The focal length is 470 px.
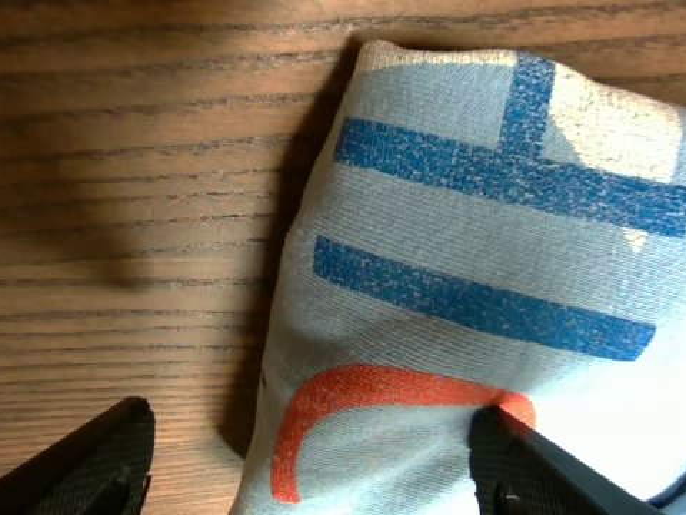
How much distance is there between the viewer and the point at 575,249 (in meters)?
0.086

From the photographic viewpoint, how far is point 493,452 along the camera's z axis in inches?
3.38

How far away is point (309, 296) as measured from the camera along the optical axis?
0.087m

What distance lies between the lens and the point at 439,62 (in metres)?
0.078

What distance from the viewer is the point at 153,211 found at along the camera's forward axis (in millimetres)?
94

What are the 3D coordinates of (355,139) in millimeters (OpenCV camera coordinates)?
(2, -20, 80)

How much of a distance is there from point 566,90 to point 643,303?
4.3cm

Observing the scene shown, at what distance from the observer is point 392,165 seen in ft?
0.263

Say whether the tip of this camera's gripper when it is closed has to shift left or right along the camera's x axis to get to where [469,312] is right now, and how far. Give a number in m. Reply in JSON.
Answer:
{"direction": "right", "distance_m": 0.030}

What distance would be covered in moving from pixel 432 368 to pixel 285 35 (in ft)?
0.219

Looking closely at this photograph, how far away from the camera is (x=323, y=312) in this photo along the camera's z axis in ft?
0.288

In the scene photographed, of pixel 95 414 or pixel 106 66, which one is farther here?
pixel 95 414

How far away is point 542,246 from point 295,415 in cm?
5.8

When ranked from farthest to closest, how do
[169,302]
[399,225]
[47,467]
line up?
[169,302] > [399,225] > [47,467]

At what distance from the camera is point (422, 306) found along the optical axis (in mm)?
87

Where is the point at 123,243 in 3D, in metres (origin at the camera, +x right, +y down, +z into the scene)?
(-0.047, -0.003, 0.097)

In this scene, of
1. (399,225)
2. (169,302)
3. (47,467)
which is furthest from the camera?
(169,302)

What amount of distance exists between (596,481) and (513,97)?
0.060m

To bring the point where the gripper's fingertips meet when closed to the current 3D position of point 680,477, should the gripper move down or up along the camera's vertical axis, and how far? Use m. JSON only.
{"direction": "down", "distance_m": 0.036}

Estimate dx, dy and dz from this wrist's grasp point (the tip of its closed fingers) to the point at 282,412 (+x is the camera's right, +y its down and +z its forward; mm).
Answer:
(-6, -1, 2)

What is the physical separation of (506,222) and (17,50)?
87 millimetres

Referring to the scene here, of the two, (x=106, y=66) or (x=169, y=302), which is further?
(x=169, y=302)

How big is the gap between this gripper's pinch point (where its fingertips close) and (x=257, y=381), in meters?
0.042

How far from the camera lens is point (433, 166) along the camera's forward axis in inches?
3.17

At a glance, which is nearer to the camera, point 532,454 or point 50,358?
point 532,454

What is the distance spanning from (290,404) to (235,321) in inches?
1.24

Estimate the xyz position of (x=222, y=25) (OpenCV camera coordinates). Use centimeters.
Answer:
(-2.1, -3.9, 7.7)
